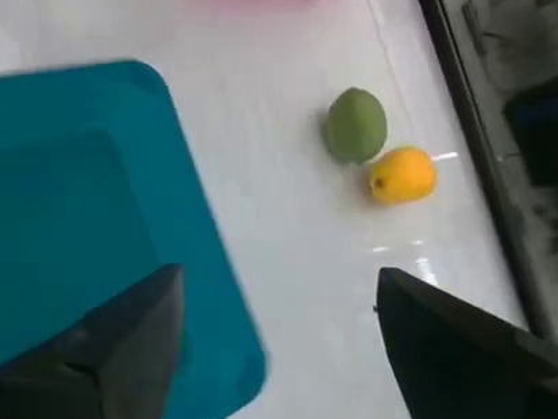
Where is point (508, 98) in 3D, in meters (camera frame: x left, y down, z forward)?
(-1.162, -0.563, 2.355)

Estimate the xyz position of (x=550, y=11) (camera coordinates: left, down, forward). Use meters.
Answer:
(-1.447, -1.060, 2.490)

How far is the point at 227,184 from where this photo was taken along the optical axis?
0.323 meters

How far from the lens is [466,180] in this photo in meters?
0.503

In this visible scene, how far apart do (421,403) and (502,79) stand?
2650 mm

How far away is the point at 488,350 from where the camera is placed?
7.1cm

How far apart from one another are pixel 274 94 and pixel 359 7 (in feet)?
0.545

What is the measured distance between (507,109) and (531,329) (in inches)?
83.91

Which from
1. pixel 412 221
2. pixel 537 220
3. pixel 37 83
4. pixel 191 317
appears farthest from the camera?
pixel 537 220

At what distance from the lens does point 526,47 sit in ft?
8.506

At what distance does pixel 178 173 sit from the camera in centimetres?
24.0

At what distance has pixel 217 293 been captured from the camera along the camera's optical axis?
246 millimetres

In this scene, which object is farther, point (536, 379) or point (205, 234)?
point (205, 234)

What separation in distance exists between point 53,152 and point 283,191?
170 millimetres

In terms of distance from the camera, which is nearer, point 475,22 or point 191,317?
point 191,317

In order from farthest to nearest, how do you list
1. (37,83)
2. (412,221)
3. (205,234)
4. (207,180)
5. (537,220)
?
(537,220), (412,221), (207,180), (205,234), (37,83)

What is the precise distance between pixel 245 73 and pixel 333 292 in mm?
188

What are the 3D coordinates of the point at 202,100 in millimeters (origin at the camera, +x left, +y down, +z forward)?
(57, -81, 326)

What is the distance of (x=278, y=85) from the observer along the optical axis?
1.224 feet

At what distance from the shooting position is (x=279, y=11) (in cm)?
39.1

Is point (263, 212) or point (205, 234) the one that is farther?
point (263, 212)

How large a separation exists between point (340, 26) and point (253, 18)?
103mm

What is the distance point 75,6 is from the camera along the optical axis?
0.282 m
